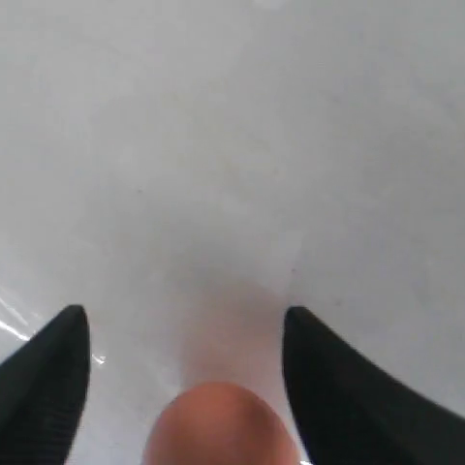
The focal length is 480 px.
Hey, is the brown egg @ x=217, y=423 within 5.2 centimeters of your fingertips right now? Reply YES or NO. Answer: YES.
